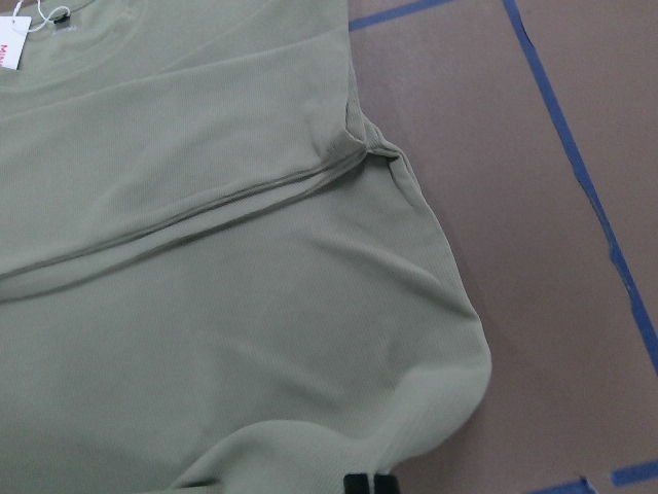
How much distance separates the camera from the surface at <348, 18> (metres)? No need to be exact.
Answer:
0.43 m
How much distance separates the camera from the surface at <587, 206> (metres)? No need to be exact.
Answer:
0.36 m
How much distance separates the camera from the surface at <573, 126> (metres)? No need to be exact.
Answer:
0.38 m
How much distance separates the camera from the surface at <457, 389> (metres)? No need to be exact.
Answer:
0.32 m
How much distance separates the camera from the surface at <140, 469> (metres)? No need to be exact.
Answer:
0.35 m
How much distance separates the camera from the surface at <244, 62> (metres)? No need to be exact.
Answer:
0.43 m
